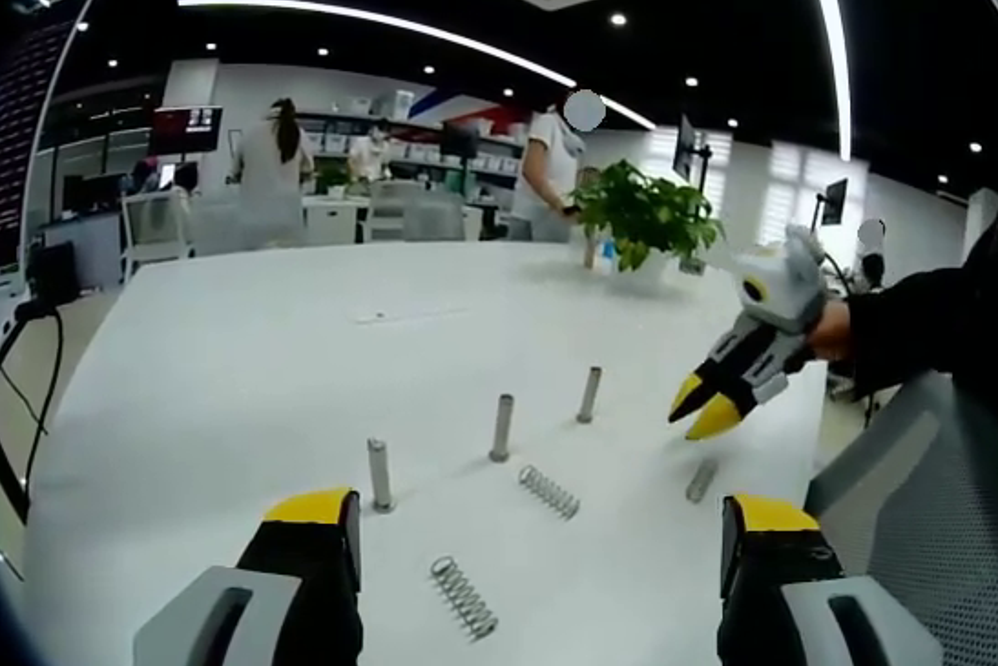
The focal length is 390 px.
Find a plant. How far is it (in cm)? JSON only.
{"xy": [648, 212], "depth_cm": 88.2}
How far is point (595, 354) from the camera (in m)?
0.559
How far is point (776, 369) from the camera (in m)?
0.278
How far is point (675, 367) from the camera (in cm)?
55.7
